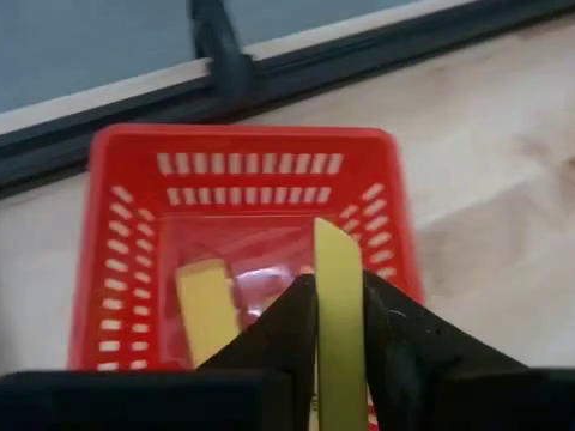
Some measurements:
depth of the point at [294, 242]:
186 mm
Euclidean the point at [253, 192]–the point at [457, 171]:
126 mm
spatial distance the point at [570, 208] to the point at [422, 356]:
220 mm
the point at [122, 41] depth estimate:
229 mm
